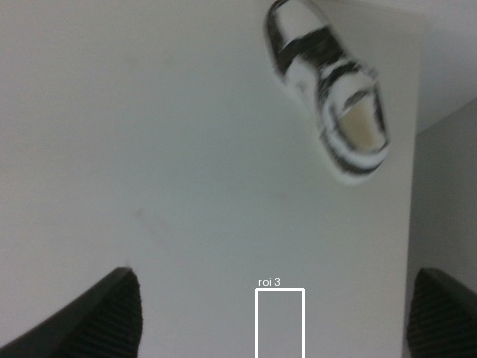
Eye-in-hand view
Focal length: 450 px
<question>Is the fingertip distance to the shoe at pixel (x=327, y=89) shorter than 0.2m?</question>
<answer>no</answer>
